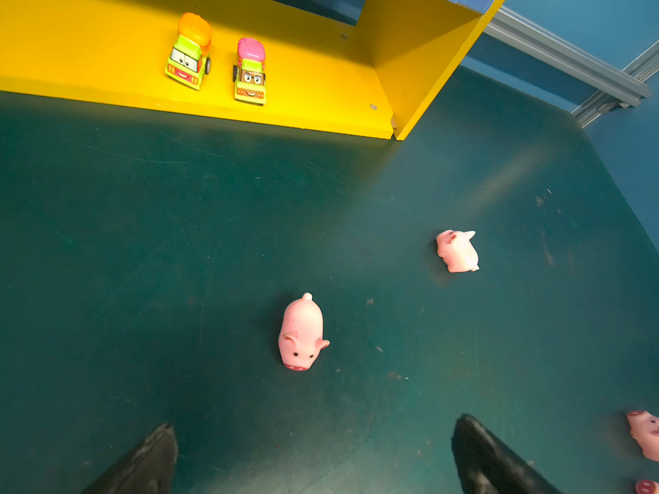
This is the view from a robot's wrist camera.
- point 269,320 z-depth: 20.0 centimetres
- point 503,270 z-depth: 33.8 centimetres
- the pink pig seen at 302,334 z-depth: 18.1 centimetres
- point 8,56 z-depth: 19.9 centimetres
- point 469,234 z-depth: 29.6 centimetres
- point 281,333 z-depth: 18.5 centimetres
